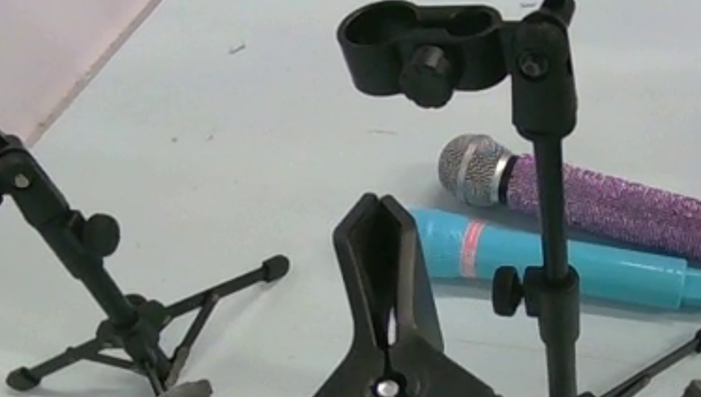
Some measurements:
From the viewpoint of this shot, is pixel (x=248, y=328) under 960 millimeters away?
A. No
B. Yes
B
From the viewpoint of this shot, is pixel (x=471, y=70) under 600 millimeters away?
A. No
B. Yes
B
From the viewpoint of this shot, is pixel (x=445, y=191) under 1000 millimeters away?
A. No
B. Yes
B
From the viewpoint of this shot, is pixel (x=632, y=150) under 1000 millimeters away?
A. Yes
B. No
A
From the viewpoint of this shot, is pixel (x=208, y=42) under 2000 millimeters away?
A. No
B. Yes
B
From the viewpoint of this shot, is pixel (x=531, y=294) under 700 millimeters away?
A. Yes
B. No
A
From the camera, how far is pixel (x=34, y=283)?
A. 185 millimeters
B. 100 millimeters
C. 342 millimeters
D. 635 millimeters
D
